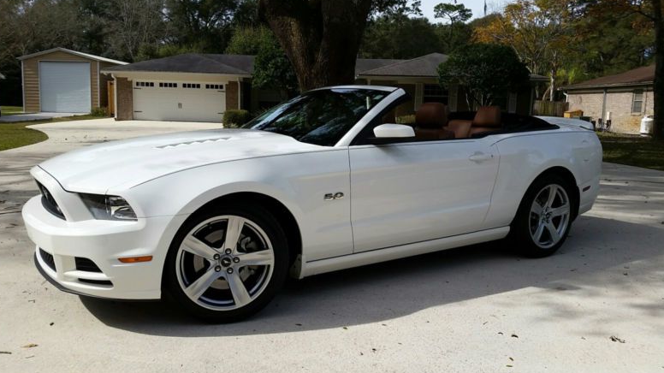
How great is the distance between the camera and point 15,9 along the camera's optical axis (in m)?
39.4

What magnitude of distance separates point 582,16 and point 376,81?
36.3ft

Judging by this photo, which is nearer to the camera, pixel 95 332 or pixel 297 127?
pixel 95 332

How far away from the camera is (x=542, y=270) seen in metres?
5.02

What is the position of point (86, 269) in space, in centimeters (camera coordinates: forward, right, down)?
(338, -145, 49)

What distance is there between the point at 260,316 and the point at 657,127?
73.1ft

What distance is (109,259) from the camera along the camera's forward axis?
3.28 meters

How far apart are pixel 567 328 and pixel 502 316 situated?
1.37ft

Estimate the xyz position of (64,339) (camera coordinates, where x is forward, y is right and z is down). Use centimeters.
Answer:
(345, -162, 92)

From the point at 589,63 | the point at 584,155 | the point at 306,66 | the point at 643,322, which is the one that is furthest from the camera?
the point at 589,63

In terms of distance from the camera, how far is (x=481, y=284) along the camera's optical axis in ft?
15.2

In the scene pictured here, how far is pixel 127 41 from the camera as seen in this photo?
173 feet

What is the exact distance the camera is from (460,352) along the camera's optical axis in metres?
3.41

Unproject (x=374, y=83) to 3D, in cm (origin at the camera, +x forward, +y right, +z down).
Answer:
(3009, 223, -542)

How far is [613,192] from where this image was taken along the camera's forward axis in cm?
932

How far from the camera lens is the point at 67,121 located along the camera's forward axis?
2963 centimetres

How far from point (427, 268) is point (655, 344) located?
1905 millimetres

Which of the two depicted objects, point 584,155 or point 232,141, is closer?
point 232,141

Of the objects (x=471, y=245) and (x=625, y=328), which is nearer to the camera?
(x=625, y=328)

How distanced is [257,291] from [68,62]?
40550mm

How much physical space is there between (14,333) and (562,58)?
143 feet

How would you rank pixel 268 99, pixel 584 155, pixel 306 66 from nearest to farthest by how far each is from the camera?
pixel 584 155 → pixel 306 66 → pixel 268 99

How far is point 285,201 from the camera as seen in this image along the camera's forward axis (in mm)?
3753
